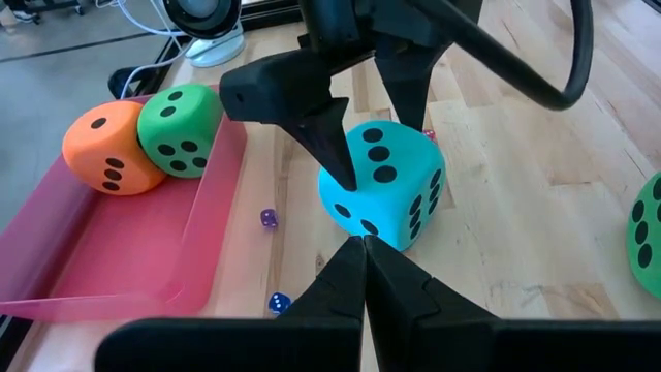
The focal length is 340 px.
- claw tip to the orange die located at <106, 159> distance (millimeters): 342
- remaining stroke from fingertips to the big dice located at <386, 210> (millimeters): 117
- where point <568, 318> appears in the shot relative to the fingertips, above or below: below
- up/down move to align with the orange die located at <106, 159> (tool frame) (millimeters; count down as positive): +33
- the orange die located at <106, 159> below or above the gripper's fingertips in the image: above
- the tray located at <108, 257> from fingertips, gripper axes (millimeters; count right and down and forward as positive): (-242, +128, +200)
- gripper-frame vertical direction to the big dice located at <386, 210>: down
